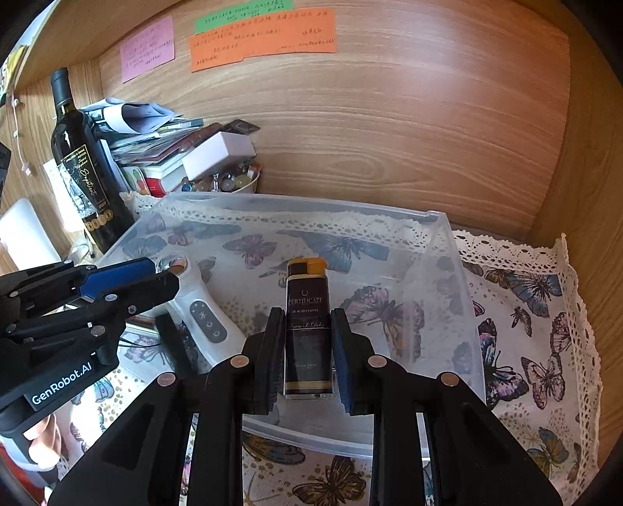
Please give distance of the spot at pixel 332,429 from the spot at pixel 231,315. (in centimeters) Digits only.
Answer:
11.8
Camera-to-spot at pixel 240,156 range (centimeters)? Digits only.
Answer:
27.3
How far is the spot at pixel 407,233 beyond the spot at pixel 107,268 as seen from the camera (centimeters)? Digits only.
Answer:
12.6
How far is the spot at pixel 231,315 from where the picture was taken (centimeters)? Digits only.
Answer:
18.9
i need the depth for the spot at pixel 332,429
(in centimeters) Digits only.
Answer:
12.2
